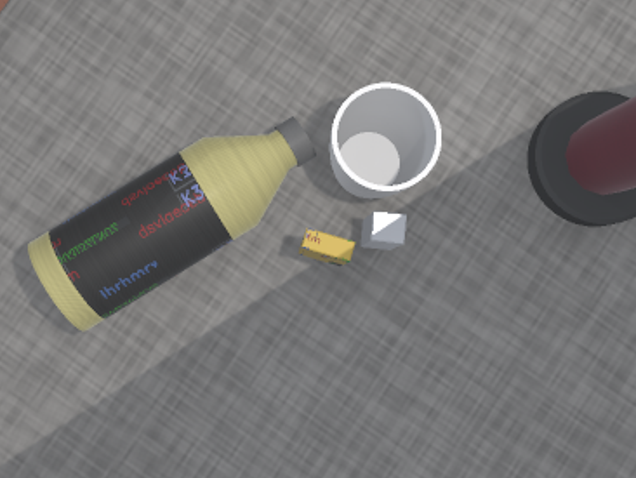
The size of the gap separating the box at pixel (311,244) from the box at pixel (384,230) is 10 millimeters.
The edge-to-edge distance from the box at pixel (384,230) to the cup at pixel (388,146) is 9 millimeters.
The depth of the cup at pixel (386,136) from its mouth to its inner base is 85 millimeters.
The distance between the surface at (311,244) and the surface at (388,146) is 111 millimeters.
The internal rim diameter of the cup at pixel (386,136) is 57 millimeters.
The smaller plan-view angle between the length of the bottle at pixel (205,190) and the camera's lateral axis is 32 deg.
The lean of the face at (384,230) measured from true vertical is 89 deg.
